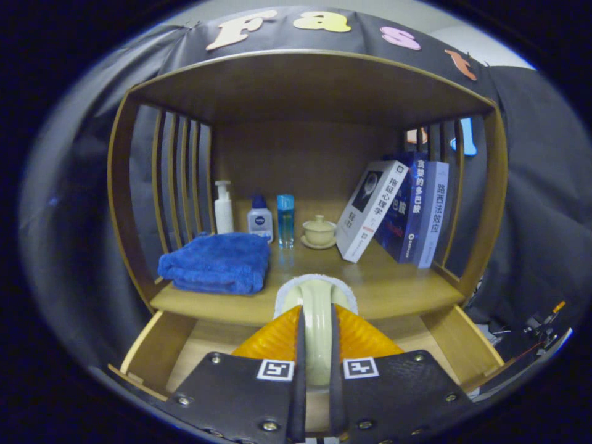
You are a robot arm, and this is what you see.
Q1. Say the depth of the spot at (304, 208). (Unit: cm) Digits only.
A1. 54.9

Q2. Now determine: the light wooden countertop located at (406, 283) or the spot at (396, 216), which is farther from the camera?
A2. spot at (396, 216)

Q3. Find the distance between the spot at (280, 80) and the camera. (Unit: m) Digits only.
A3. 0.235

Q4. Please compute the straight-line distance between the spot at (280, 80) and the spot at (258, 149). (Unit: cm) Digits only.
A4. 28.2

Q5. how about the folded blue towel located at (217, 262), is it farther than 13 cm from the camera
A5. Yes.

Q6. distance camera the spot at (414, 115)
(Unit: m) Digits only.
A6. 0.322

